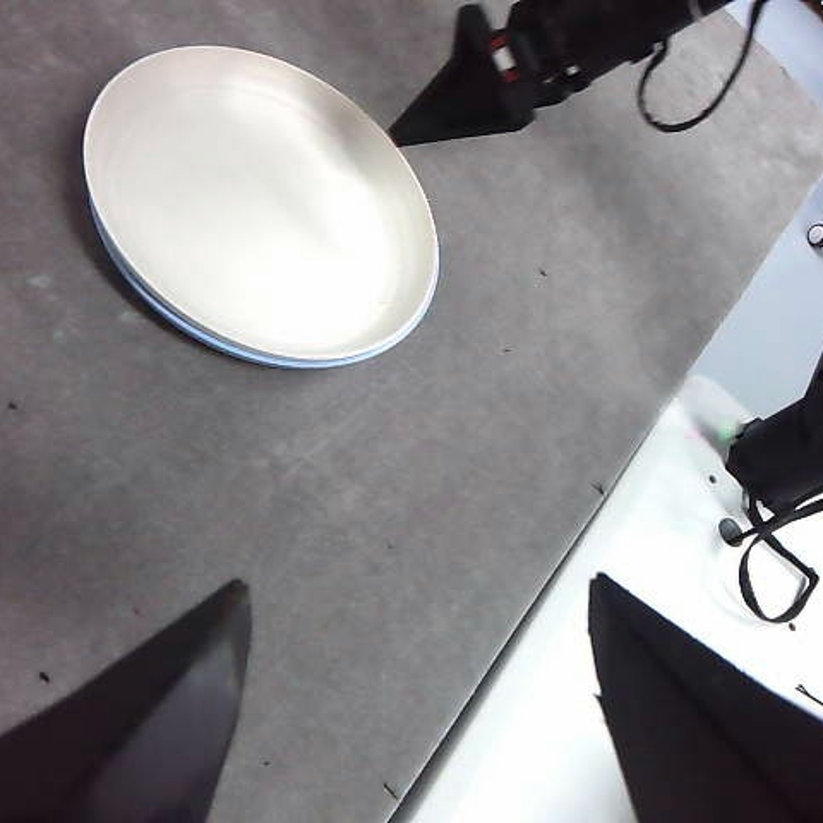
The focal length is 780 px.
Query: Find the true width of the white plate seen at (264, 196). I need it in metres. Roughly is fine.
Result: 0.21 metres
